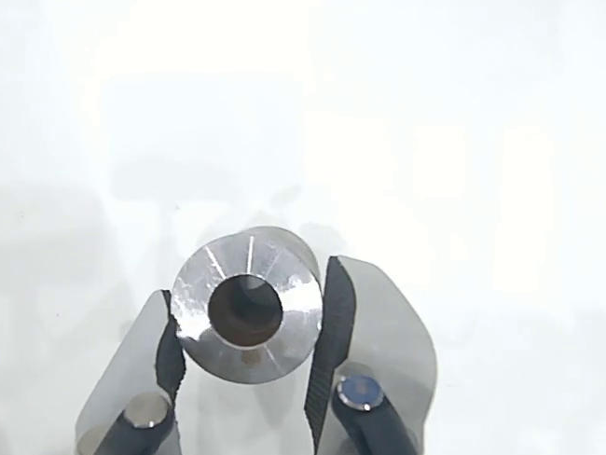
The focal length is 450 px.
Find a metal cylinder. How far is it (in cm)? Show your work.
Pixel: (247, 304)
Endpoints: (229, 235), (269, 380)
Span in pixels = √((269 − 229)² + (380 − 235)²) = 150 px
Real span ≈ 3.5 cm
Depth = focal length × real span ÷ span in pixels = 450 × 3.5 ÷ 150 = 10.5 cm
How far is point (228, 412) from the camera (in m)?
0.171
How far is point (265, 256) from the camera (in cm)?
10.2
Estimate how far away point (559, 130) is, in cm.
13.8
